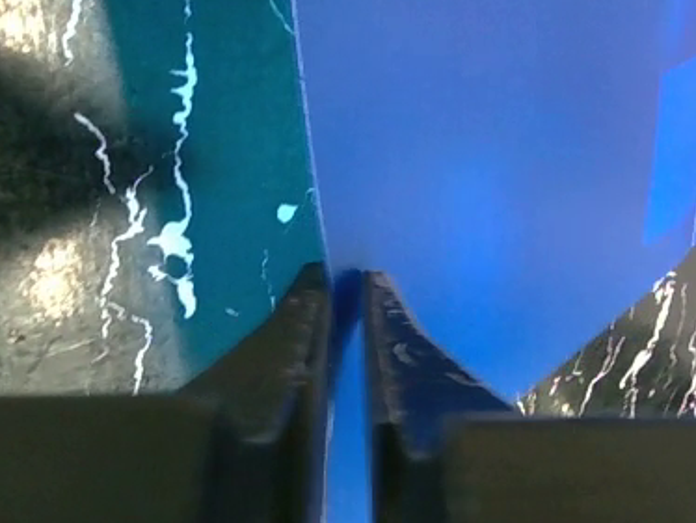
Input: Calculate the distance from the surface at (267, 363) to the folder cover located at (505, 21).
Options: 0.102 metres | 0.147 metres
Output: 0.147 metres
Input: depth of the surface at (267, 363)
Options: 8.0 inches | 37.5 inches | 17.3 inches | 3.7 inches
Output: 3.7 inches
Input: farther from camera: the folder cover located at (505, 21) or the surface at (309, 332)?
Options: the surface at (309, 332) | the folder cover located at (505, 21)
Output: the folder cover located at (505, 21)
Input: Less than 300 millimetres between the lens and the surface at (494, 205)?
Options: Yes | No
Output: Yes
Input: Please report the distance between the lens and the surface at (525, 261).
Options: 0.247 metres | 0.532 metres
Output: 0.247 metres
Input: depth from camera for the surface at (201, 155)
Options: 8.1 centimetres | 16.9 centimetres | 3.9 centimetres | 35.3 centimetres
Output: 16.9 centimetres
